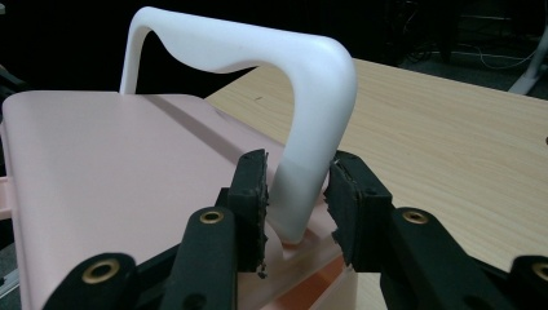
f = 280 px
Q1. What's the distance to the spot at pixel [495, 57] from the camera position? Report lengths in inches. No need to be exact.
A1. 61 in.

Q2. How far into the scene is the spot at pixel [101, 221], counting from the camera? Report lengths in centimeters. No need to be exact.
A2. 10 cm.

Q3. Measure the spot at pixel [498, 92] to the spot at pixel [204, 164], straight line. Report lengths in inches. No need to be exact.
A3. 19 in.

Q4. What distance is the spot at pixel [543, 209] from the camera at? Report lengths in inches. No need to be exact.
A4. 11 in.

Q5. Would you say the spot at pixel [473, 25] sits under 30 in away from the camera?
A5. No.

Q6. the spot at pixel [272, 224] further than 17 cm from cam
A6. No.

